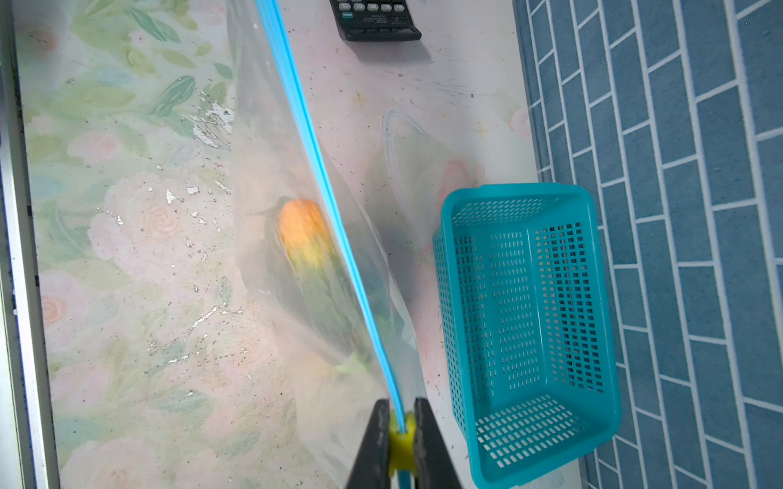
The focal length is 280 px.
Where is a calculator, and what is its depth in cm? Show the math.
Position in the image: (368, 19)
Edge pixels: (336, 20), (412, 20)
Size in pixels = 412 - 336 = 76 px
Real size ≈ 11.8 cm
Distance from the camera = focal length · real size / size in pixels = 280 · 11.8 / 76 = 43.5 cm
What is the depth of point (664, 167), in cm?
37.4
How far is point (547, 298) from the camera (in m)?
0.49
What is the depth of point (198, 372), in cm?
33.0
